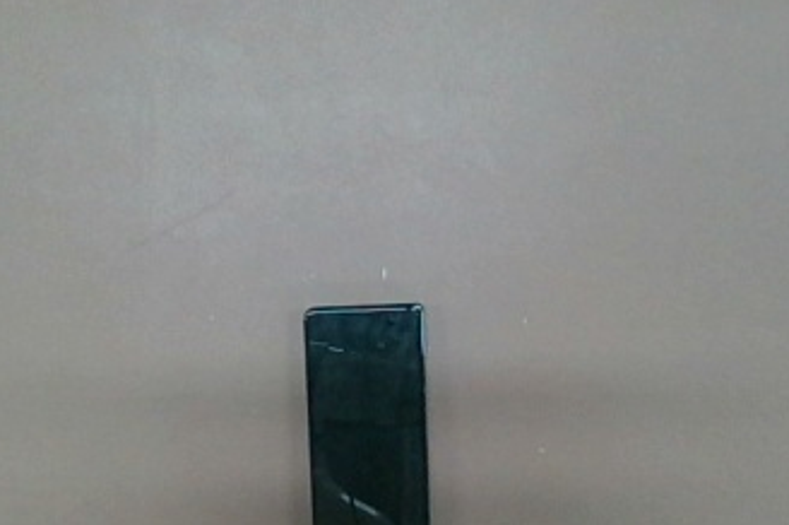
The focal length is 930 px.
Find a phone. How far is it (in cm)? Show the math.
Location: (369, 453)
Edges: (309, 434), (424, 431)
Apparent span = √((424 - 309)² + (434 - 431)²) = 115 px
Actual span ≈ 7.0 cm
Distance from the camera = focal length × actual span / apparent span = 930 × 7.0 / 115 = 56.6 cm
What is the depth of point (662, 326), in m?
0.562
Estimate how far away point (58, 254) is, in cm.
56.9
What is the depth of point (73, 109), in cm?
56.0
